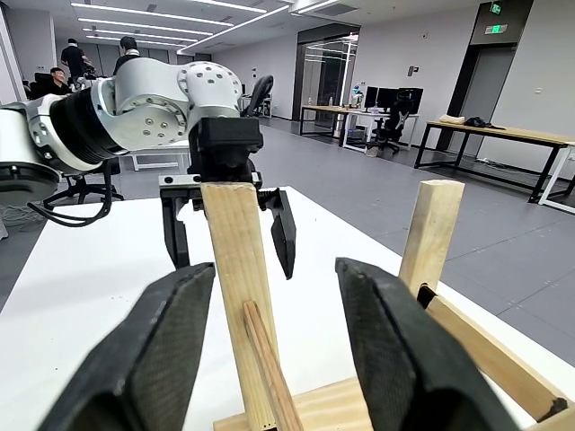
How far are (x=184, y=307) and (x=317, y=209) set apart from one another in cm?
62.7

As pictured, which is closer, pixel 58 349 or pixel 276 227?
pixel 276 227

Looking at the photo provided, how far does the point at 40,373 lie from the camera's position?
29.5 cm

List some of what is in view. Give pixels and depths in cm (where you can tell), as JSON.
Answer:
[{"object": "stool leg", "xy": [241, 278], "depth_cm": 17.8}, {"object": "white table", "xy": [80, 269]}]

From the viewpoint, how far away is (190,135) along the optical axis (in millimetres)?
241

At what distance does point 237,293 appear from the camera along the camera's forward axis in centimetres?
17.9

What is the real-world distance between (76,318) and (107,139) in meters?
0.25

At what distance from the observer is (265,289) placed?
7.21 inches

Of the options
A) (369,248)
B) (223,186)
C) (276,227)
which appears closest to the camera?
(223,186)

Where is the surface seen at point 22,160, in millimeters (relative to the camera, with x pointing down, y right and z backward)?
(-72, -231, -241)

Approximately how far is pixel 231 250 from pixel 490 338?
0.17 metres

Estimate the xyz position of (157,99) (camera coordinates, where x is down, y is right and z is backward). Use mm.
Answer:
(-118, -104, -229)

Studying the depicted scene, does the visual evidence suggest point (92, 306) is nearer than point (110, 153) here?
No

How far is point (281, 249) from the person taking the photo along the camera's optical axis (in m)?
0.23

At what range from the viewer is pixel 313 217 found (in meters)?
0.65

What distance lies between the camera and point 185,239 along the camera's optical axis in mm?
217

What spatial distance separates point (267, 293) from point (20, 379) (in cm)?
31.3

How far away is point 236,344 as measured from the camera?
183mm
